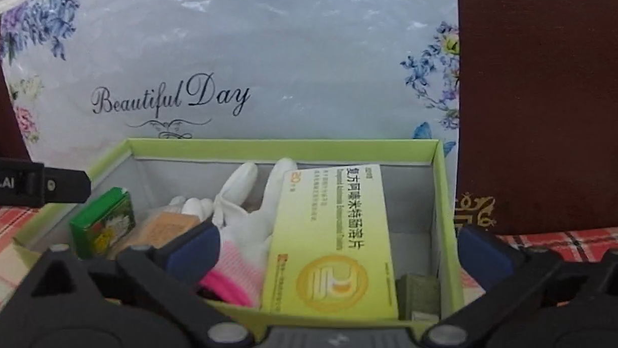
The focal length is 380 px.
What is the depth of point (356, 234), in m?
0.204
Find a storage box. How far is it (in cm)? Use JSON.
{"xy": [286, 146], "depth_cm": 28.5}
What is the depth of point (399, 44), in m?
0.252
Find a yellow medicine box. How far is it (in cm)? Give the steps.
Position in the image: (331, 241)
Edges: (270, 242), (390, 242)
Size in the image = 390 − 270 = 120 px
Actual size ≈ 6.7 cm
Depth = focal length × actual size ÷ size in the image = 380 × 6.7 ÷ 120 = 21.2 cm
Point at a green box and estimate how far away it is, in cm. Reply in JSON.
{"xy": [105, 229], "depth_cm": 24.4}
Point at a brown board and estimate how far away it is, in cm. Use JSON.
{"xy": [563, 70], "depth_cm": 24.0}
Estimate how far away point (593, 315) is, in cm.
5.2
